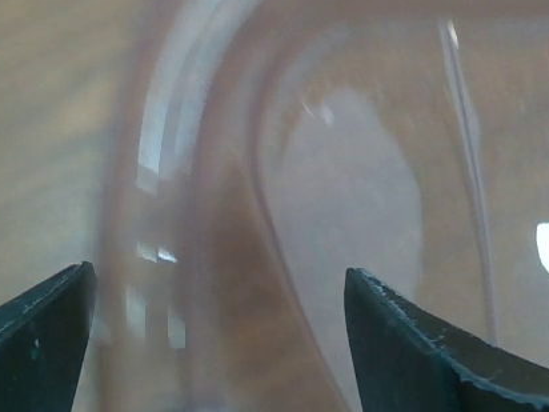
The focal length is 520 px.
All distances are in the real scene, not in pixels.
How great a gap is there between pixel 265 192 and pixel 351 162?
0.041 m

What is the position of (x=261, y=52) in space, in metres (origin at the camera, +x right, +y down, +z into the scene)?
(-0.006, -0.069, 0.232)

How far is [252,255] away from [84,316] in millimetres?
104

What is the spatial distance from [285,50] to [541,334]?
0.172m

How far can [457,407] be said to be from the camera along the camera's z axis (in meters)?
0.075

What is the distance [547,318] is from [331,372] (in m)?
0.100

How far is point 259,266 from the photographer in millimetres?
232

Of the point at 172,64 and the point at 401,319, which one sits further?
the point at 172,64

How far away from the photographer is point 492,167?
0.238 m

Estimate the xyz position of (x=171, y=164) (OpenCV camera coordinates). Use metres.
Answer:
(-0.046, -0.019, 0.230)

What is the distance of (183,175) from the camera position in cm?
23.0

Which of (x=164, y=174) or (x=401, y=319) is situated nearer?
(x=401, y=319)

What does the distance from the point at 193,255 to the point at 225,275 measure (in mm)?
17

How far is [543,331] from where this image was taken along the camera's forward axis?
0.786 feet

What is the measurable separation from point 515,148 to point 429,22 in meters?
0.069

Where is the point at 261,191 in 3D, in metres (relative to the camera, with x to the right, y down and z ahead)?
(-0.006, -0.007, 0.232)

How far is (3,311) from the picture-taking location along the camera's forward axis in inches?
4.01

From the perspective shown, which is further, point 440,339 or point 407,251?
point 407,251

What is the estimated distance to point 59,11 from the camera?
227 millimetres

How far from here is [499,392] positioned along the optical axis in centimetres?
6.9

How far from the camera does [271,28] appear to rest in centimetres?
23.2
